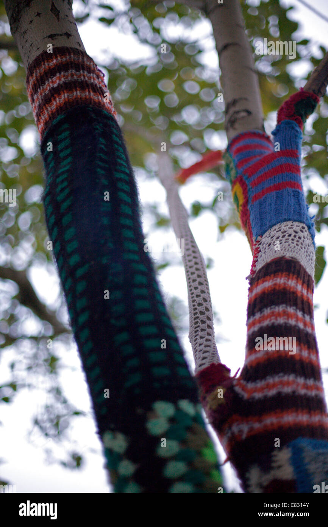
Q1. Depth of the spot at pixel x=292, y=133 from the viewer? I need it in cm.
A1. 130.5 centimeters.

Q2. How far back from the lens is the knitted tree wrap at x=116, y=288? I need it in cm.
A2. 80.4 centimeters.

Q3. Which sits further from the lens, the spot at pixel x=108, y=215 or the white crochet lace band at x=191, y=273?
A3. The white crochet lace band at x=191, y=273.

